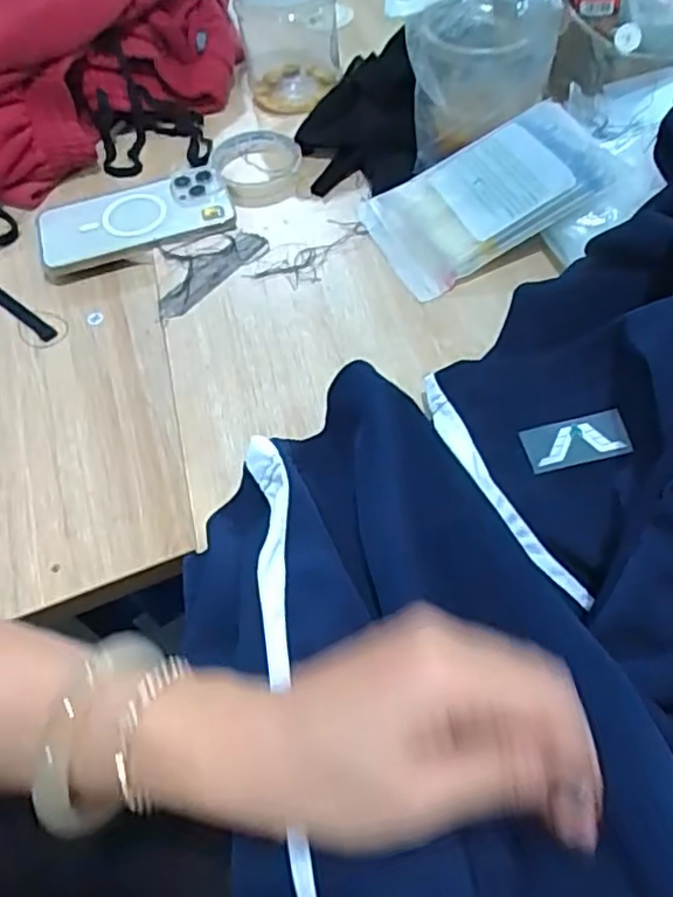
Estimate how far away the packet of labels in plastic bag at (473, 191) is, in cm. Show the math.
Endpoints: (384, 259), (591, 136)
Physical size ≈ 18.2 cm
Size in the image = sqrt((591 - 384)^2 + (259 - 136)^2) = 241 px
Focal length ≈ 700 px
Distance from the camera = focal length * physical size / size in the image = 700 * 18.2 / 241 = 52.9 cm
